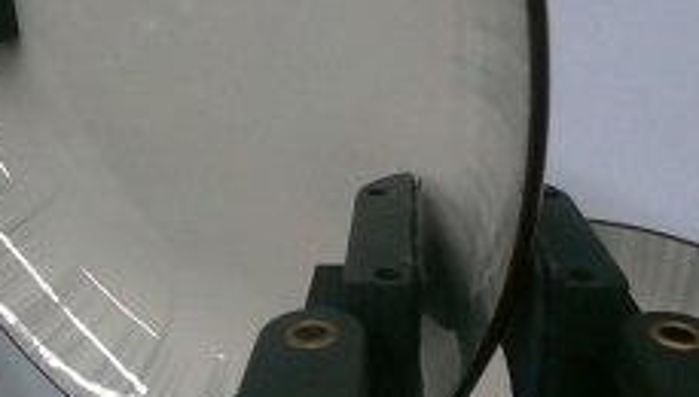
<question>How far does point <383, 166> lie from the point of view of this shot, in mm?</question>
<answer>131 mm</answer>
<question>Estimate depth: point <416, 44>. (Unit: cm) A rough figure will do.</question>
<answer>12 cm</answer>
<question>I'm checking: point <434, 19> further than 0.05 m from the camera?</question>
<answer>yes</answer>
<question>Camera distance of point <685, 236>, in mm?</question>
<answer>192 mm</answer>
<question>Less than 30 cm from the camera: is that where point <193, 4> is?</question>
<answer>yes</answer>
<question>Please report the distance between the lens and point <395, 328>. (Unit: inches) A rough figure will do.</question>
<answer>3 in</answer>
